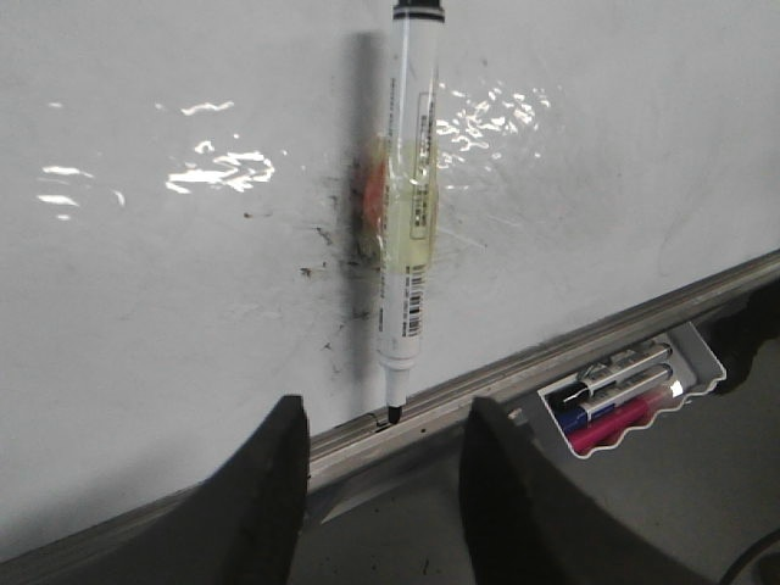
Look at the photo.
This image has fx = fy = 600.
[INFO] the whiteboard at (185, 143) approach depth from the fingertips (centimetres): 7.3
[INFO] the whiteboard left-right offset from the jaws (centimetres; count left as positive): +5.6
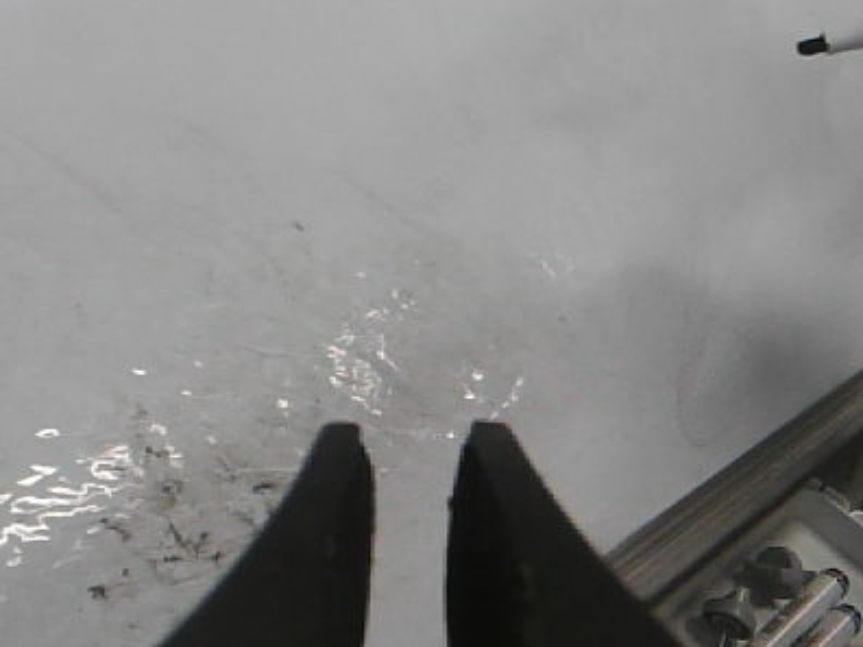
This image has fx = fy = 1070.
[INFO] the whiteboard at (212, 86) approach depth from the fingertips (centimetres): 18.2
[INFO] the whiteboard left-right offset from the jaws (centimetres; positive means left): +5.3
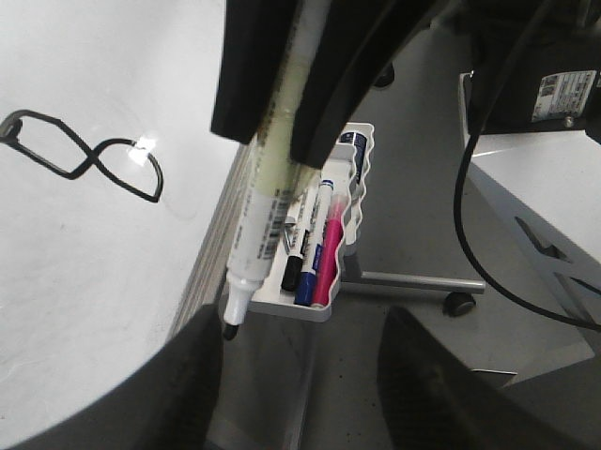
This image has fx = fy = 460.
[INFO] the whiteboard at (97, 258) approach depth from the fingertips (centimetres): 11.4
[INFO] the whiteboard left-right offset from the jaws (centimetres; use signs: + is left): +10.0
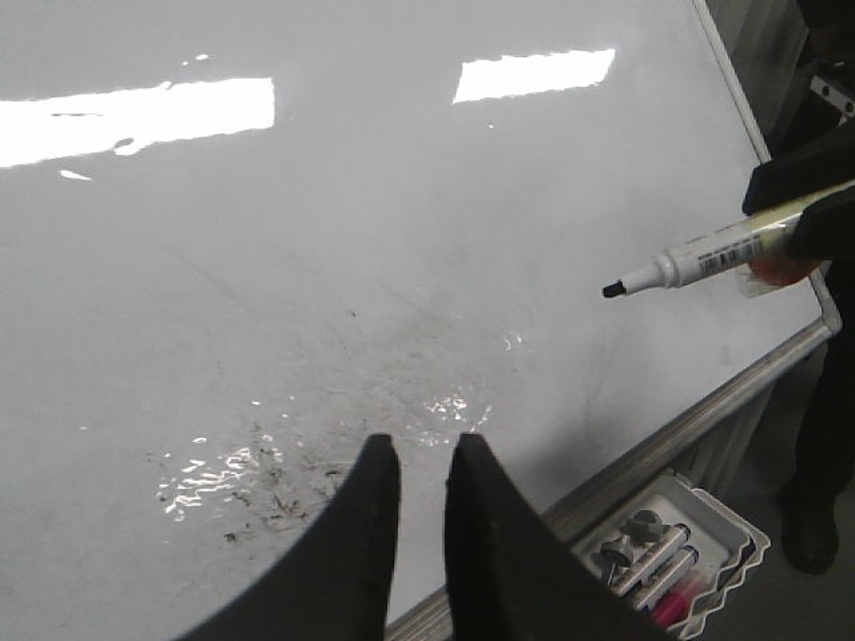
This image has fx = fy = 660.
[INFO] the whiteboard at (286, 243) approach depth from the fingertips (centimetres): 17.5
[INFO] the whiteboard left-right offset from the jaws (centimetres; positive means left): +5.8
